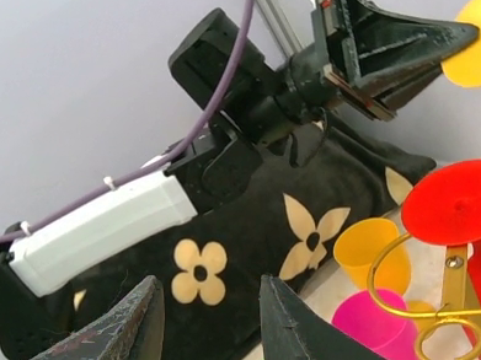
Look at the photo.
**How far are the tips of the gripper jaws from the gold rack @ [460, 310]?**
167 millimetres

